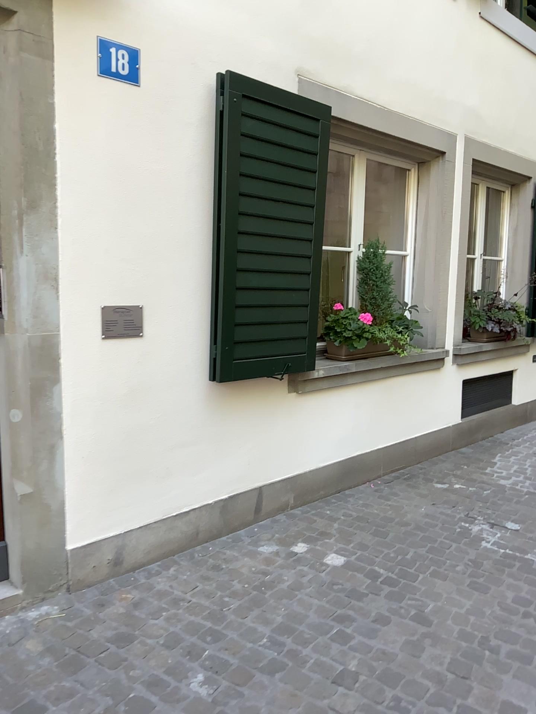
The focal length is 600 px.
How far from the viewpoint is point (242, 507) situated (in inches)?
134

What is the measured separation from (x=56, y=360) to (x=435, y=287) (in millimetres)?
3358

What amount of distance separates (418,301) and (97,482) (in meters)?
3.14

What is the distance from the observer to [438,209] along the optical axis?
15.9 feet

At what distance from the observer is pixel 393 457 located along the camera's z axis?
14.5ft

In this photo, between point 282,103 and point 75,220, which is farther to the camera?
point 282,103

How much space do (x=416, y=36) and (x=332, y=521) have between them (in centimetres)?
333

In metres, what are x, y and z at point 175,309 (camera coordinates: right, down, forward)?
(-0.46, -0.22, 2.92)

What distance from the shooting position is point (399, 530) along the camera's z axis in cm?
343

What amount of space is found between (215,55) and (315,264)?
1208 mm

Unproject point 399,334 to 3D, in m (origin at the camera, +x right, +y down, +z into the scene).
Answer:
(0.90, -0.14, 4.14)

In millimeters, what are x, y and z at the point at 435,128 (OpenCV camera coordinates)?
(1242, -1693, 4449)

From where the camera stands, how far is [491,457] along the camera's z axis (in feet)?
15.5

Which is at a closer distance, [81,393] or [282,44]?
[81,393]

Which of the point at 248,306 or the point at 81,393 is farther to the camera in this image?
the point at 248,306

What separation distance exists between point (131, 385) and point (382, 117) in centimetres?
253

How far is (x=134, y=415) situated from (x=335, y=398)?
5.04ft

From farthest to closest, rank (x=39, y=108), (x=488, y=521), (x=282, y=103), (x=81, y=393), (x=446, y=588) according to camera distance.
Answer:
(x=488, y=521)
(x=282, y=103)
(x=446, y=588)
(x=81, y=393)
(x=39, y=108)

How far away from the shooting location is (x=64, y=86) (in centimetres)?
241

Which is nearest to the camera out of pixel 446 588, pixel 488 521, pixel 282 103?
pixel 446 588

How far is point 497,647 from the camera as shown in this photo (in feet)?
7.89

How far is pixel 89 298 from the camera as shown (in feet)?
8.48

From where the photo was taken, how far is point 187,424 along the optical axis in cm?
306
